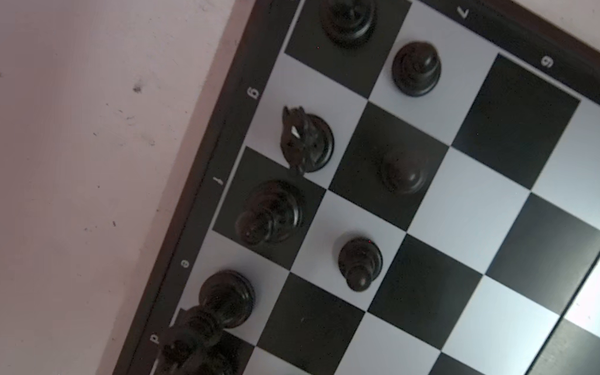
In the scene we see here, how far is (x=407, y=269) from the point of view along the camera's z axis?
0.448 feet

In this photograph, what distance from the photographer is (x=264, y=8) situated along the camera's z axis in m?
0.138

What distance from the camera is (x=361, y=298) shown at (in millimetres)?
141

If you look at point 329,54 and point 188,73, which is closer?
point 329,54

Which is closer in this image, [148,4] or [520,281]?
[520,281]

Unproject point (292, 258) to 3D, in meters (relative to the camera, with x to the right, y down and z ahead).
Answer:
(-0.002, 0.025, 0.144)

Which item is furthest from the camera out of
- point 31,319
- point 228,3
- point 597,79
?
point 31,319

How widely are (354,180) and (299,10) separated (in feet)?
0.181

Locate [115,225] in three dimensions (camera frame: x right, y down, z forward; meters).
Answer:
(-0.075, 0.016, 0.174)

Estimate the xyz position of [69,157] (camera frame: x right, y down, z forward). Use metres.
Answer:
(-0.091, -0.010, 0.174)

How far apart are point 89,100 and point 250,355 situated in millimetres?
113

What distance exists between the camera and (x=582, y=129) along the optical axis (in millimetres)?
122

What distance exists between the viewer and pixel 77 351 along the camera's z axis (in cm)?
18.4

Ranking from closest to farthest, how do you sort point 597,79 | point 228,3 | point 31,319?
point 597,79 < point 228,3 < point 31,319

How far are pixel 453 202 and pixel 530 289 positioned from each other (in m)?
0.041

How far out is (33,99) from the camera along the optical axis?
0.175 metres

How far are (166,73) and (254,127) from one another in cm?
4.6

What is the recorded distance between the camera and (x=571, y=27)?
0.134m

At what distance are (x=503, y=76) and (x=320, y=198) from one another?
7.2 cm

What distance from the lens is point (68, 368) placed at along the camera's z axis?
0.610ft

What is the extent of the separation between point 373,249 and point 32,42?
0.151 metres

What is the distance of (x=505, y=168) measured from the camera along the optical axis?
0.127 m
